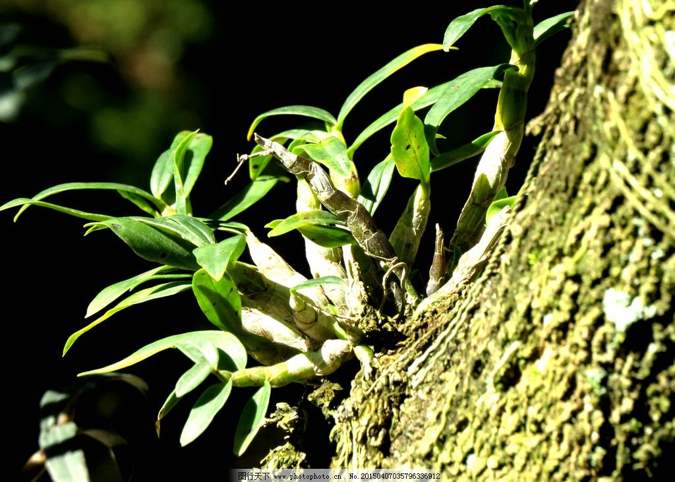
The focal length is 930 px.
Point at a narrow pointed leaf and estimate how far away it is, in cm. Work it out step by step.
Pixel: (184, 346)
Edge pixels: (78, 374), (238, 339)
Apparent span = √((238 - 78)² + (374 - 339)²) = 164 px
Actual span ≈ 5.6 cm
Distance = focal length · actual span / apparent span = 930 · 5.6 / 164 = 31.8 cm
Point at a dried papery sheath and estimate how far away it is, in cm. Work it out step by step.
Pixel: (339, 206)
Edge pixels: (255, 134), (406, 271)
Apparent span = √((406 - 255)² + (271 - 134)²) = 204 px
Actual span ≈ 7.2 cm
Distance = focal length · actual span / apparent span = 930 · 7.2 / 204 = 32.8 cm
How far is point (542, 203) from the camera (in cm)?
26.6
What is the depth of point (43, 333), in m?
0.424
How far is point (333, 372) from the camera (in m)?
0.344
